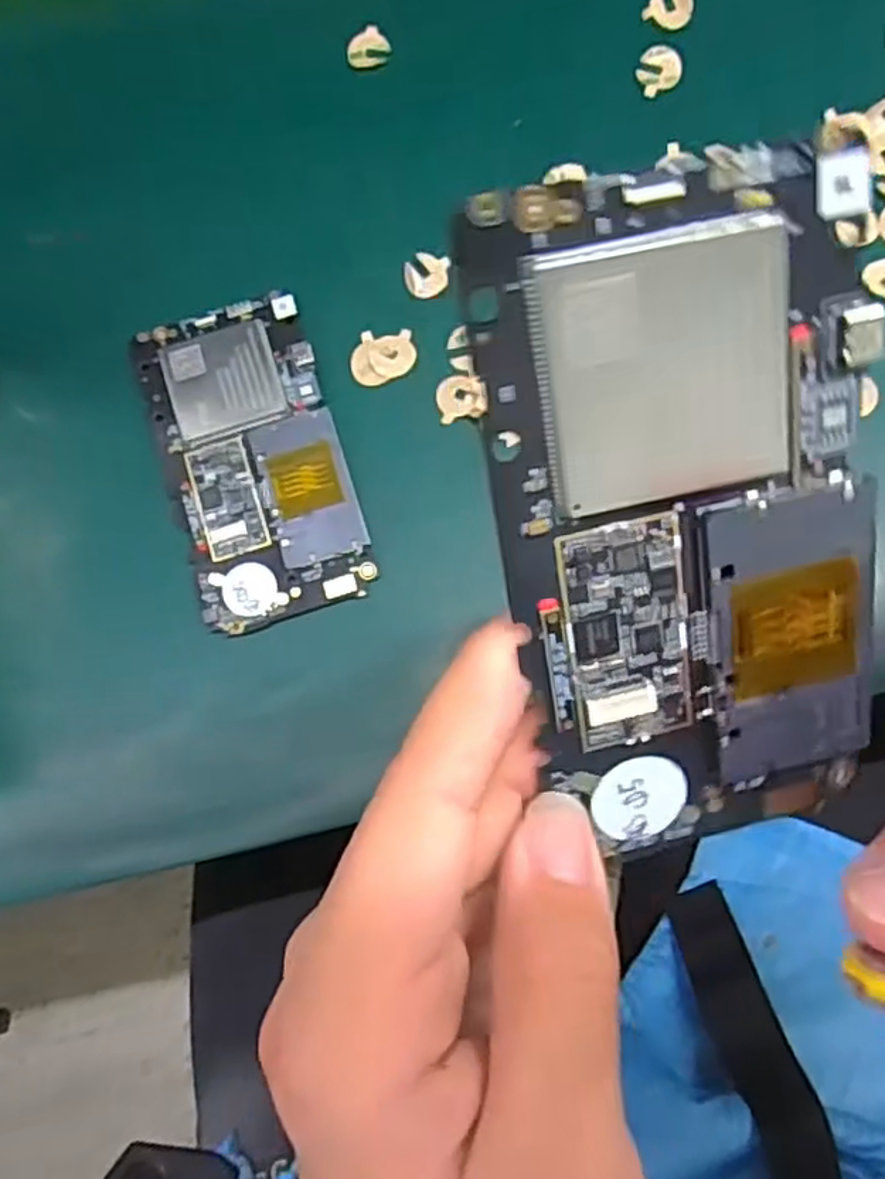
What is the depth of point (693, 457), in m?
0.149
